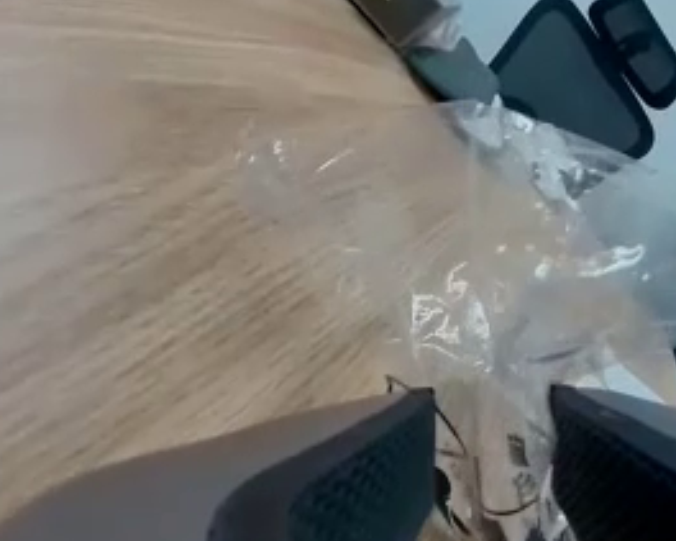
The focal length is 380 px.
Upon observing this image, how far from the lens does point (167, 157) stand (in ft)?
0.440

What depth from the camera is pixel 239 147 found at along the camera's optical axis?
0.159 meters

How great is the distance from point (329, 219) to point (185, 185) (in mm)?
61

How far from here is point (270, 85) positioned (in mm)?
191

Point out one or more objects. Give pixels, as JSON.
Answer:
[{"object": "bag", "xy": [546, 244]}]

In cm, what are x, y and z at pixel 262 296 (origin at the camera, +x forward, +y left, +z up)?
(13.3, 2.4, -0.8)

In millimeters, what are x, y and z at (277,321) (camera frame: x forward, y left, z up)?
(132, 19, -16)

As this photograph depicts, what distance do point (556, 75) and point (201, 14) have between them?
935 mm

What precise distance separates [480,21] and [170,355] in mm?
1658

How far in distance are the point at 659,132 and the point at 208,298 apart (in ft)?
5.126

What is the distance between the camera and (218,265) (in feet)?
0.422

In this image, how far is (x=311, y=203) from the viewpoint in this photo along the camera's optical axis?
17.0 cm

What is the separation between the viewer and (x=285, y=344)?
130mm

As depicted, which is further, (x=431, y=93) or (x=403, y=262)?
(x=431, y=93)

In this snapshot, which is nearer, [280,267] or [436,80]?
[280,267]

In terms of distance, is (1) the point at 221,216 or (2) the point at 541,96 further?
(2) the point at 541,96

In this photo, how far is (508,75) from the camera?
81.9cm

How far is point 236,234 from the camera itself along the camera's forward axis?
0.455ft
